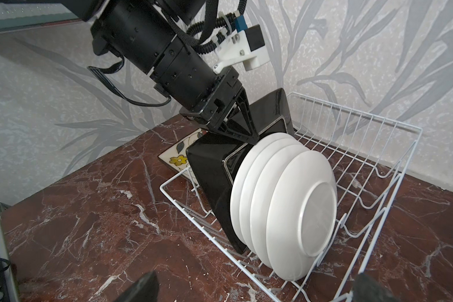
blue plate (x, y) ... not visible
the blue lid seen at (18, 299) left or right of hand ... blue lid not visible
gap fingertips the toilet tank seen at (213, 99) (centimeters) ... toilet tank not found
